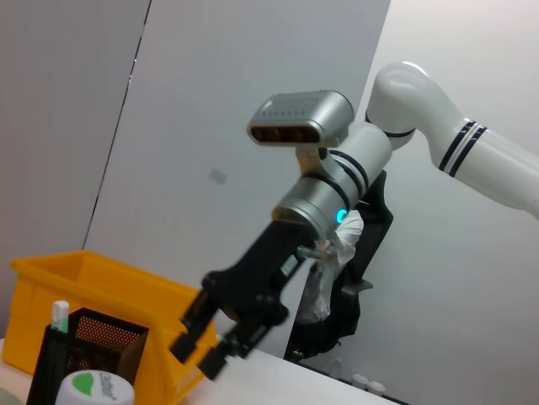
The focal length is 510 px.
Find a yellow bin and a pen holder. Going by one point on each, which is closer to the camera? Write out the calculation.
Yellow bin: at (162, 381), depth ≈ 52.3 cm
Pen holder: at (76, 348), depth ≈ 43.6 cm
Depths: 43.6 < 52.3
Closer: pen holder
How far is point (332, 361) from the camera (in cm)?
284.5
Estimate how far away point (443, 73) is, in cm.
237.7
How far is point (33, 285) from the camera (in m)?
0.55
